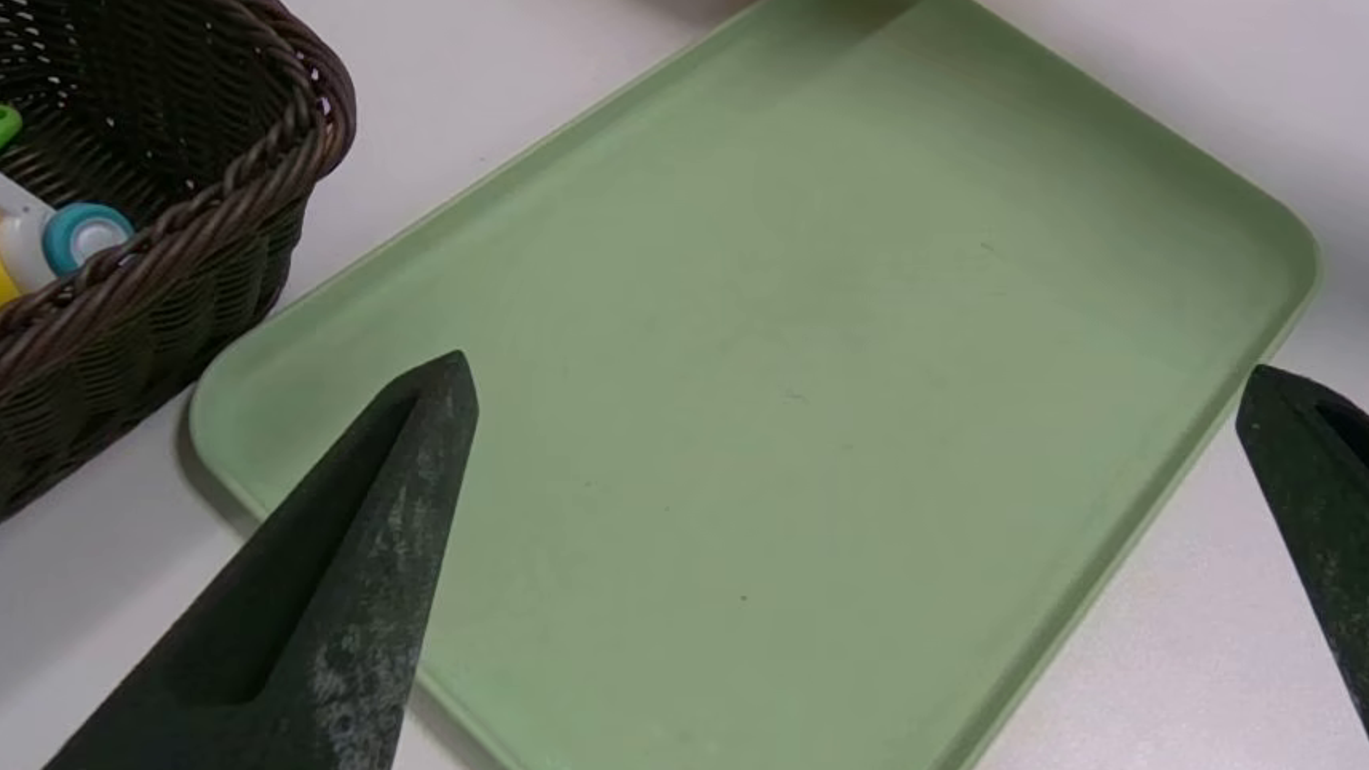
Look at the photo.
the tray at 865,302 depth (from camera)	40.1 cm.
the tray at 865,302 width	27.2 cm.
